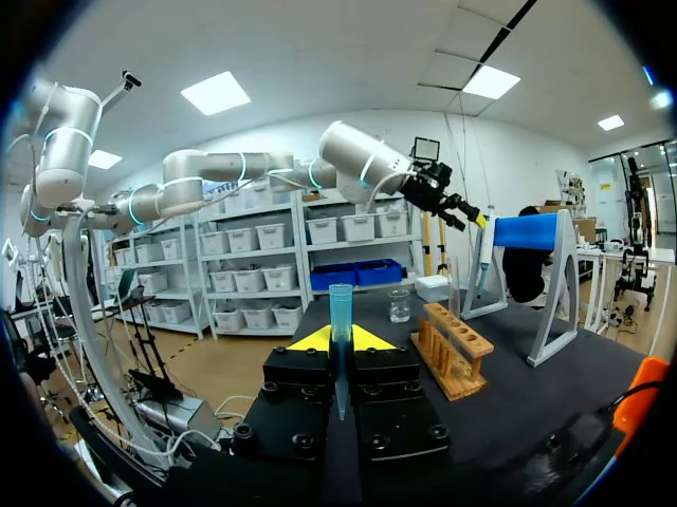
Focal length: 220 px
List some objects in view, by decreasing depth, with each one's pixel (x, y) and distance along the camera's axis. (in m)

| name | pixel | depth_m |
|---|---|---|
| white storage bin | [174, 312] | 2.164 |
| white storage bin | [222, 281] | 2.160 |
| white storage bin | [260, 317] | 2.120 |
| white storage bin | [245, 239] | 2.113 |
| white storage bin | [287, 316] | 2.111 |
| white storage bin | [322, 230] | 2.090 |
| white box | [270, 237] | 2.089 |
| white storage bin | [213, 243] | 2.089 |
| white storage bin | [245, 281] | 2.087 |
| white storage bin | [284, 278] | 2.070 |
| white box | [392, 223] | 2.038 |
| blue plastic bin | [387, 270] | 2.004 |
| white storage bin | [358, 227] | 1.979 |
| glass beaker | [400, 308] | 0.598 |
| wooden test tube rack | [454, 352] | 0.344 |

